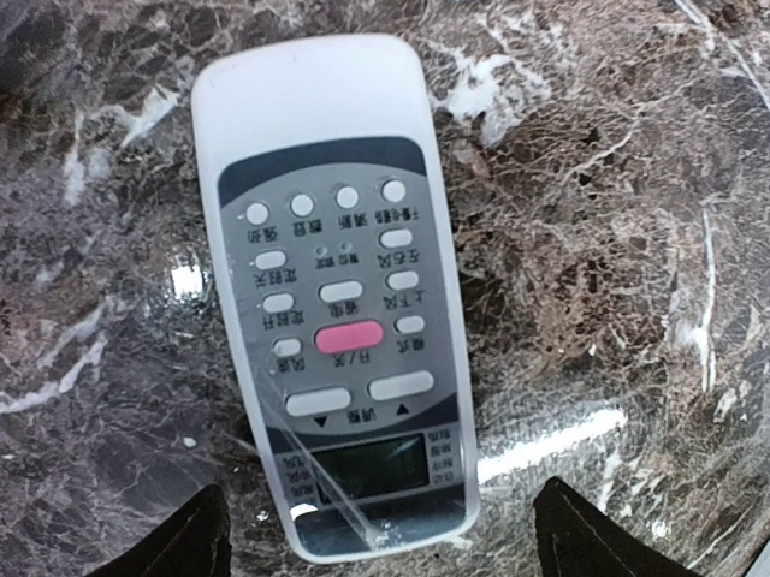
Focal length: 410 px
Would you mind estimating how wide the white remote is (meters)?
0.052 m
